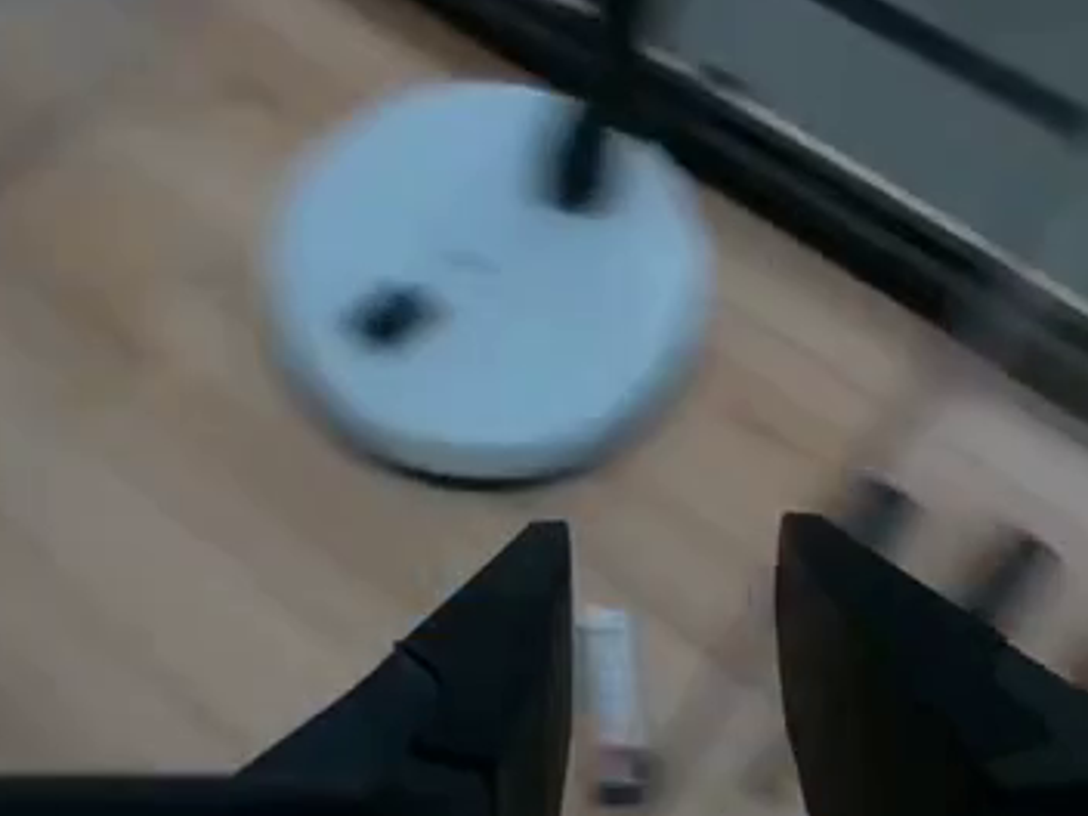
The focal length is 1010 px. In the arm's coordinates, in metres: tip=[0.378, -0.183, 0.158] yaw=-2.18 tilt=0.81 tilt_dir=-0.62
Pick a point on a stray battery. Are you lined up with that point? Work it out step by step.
Stray battery: pixel (613, 697)
Spot straight below the gripper: (590, 735)
Offset right in the picture ≈ 0.006 m
Offset up in the picture ≈ 0.009 m
Picture right, in the arm's axes = (cos(yaw), sin(yaw)) = (cos(-2.18), sin(-2.18)) = (-0.572, -0.820)
Picture up, in the arm's axes = (-sin(yaw), cos(yaw)) = (0.820, -0.572)
Move = offset right * picture right + offset up * picture up = 0.006 * (-0.572, -0.820) + 0.009 * (0.820, -0.572) = (0.004, -0.010) m
New position = tip + move = (0.378, -0.183) + (0.004, -0.010) = (0.382, -0.193) m
Length of the move = sqrt(0.004^2 + (-0.010)^2) = 0.011 m
Lined up (within 0.02 m)? 0.011 < 0.02, so yes
